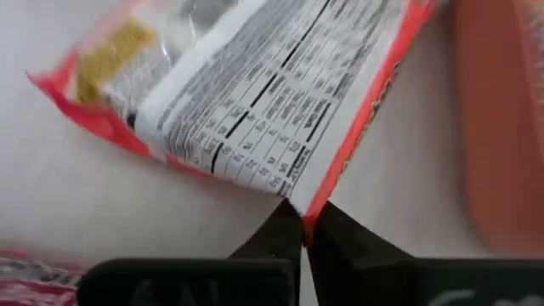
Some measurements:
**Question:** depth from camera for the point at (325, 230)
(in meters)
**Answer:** 0.073 meters

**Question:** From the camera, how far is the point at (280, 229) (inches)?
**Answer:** 2.8 inches

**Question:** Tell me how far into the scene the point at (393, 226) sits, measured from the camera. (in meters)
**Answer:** 0.134 meters

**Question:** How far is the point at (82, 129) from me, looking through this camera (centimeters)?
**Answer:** 12.0 centimeters

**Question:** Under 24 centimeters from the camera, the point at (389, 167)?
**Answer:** yes

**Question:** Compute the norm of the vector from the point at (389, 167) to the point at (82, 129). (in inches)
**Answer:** 5.8 inches

